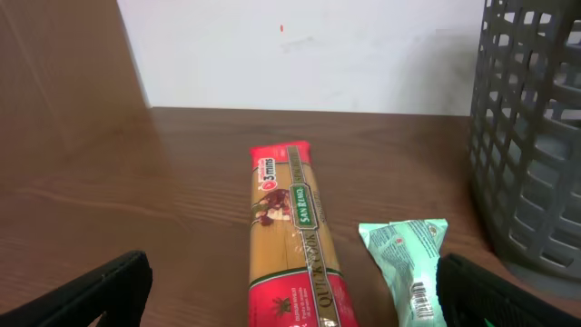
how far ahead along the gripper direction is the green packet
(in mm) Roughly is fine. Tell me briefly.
About 133 mm along the axis.

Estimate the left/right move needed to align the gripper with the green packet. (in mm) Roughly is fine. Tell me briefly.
About 98 mm to the right.

